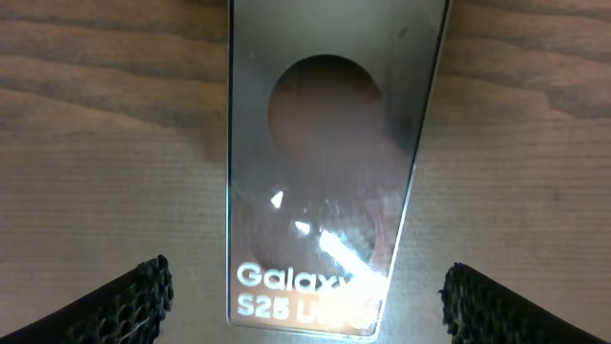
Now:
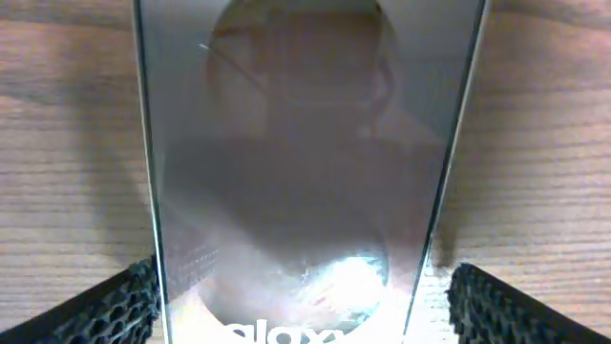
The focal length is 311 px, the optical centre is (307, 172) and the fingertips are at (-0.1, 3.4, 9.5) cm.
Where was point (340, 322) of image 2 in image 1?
[344, 276]
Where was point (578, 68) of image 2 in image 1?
[503, 110]
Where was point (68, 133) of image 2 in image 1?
[176, 144]
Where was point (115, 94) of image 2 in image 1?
[209, 120]
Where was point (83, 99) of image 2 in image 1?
[188, 124]
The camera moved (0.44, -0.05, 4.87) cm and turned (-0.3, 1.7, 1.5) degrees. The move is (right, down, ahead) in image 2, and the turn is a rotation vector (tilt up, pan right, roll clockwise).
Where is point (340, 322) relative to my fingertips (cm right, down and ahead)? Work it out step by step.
Same point in image 1: (344, 276)
Lens distortion: small
Without the rotation = (344, 276) rotated by (0.3, -1.7, -1.5) degrees = (337, 273)
Parallax in y = 273 - 322 = -49 px
Pixels from centre = 273 - 172 = 101 px
Depth = (focal length * move down - pixels from centre * move ahead) / parallax = (311 * (-0.05) - 101 * 4.87) / (-49) = (-15.55 - 491.87) / (-49) = -507.42 / (-49) = 10.4 cm
Right of the camera = (x - centre x) * depth / focal length = (340 - 307) * 10.4 / 311 = 1.1 cm
Down from the camera = (y - centre y) * depth / focal length = (322 - 172) * 10.4 / 311 = 5.0 cm
Offset = (right, down, depth) - fingertips = (1.1, 5.0, 10.4) - (-0.1, 3.4, 9.5) = (1.2, 1.6, 0.9) cm
Would the fingertips close on that exact spot? no
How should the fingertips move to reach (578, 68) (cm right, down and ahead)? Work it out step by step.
Same point in image 1: (503, 110)
Lens distortion: small
Without the rotation = (503, 110) rotated by (0.3, -1.7, -1.5) degrees = (489, 105)
Parallax in x = 489 - 578 = -89 px
Pixels from centre = 489 - 307 = 182 px
Depth = (focal length * move right - pixels from centre * move ahead) / parallax = (311 * 0.44 - 182 * 4.87) / (-89) = (136.84 - 886.34) / (-89) = -749.5 / (-89) = 8.4 cm
Right of the camera = (x - centre x) * depth / focal length = (578 - 307) * 8.4 / 311 = 7.3 cm
Down from the camera = (y - centre y) * depth / focal length = (68 - 172) * 8.4 / 311 = -2.8 cm
Offset = (right, down, depth) - fingertips = (7.3, -2.8, 8.4) - (-0.1, 3.4, 9.5) = (7.4, -6.2, -1.1) cm
Would the fingertips close on that exact spot? no
